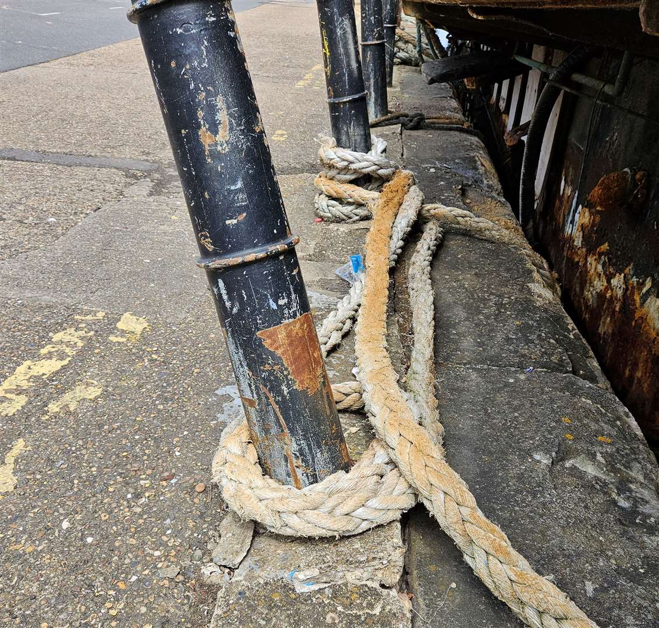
Question: For the black rubber hose near (539, 134) and the thick braided rope near (339, 488), whose distance to the camera is larger?
Answer: the black rubber hose

Question: narrower than 0.5 feet, the black rubber hose near (539, 134)?
Answer: yep

